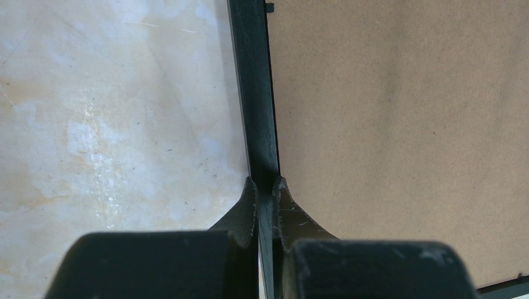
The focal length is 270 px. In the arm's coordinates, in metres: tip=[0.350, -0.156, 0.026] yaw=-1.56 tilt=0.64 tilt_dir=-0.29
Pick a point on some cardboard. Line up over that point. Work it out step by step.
Cardboard: pixel (401, 73)
Where the gripper would land: (265, 177)
Error right in the picture ≈ 0.079 m
Error up in the picture ≈ 0.061 m
Picture right, in the arm's axes = (cos(yaw), sin(yaw)) = (cos(-1.56), sin(-1.56)) = (0.011, -1.000)
Picture up, in the arm's axes = (-sin(yaw), cos(yaw)) = (1.000, 0.011)
Move = error right × picture right + error up × picture up = 0.079 × (0.011, -1.000) + 0.061 × (1.000, 0.011) = (0.062, -0.078) m
Target = tip + move = (0.350, -0.156) + (0.062, -0.078) = (0.412, -0.234) m
Length of the move = √(0.062² + (-0.078)²) = 0.100 m
Lined up already (within 0.02 m)? 0.100 ≥ 0.02, so no
